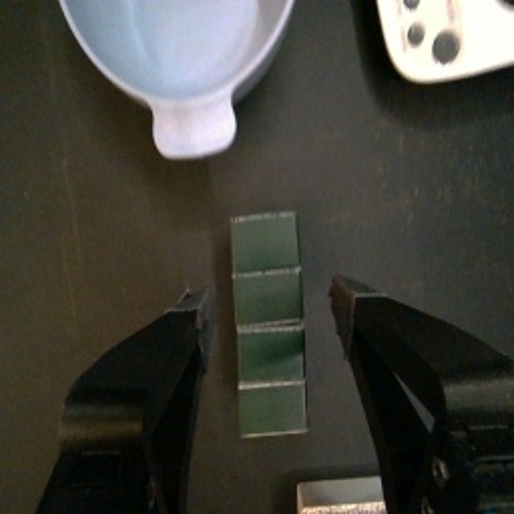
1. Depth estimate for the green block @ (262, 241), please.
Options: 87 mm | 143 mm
143 mm
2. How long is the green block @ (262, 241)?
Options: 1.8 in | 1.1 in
1.1 in
